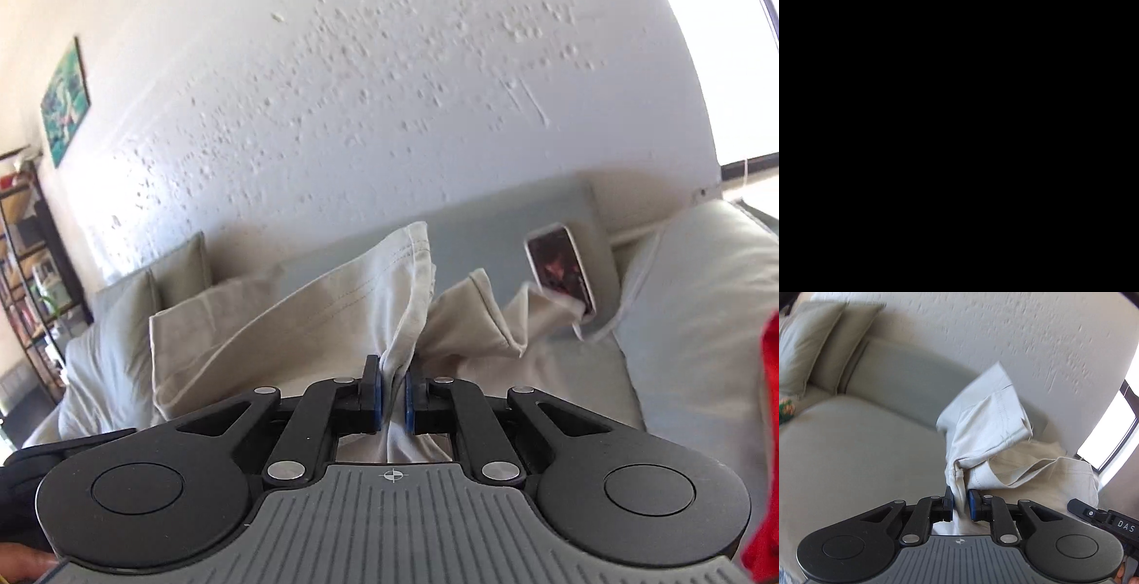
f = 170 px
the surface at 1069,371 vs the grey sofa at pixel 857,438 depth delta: 20.0 cm
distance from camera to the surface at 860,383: 57.9 cm
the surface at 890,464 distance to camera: 38.3 cm
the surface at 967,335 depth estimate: 59.4 cm
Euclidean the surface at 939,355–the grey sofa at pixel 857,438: 50.3 cm
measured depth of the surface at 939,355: 65.1 cm
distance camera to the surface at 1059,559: 4.4 cm
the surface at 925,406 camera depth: 60.9 cm
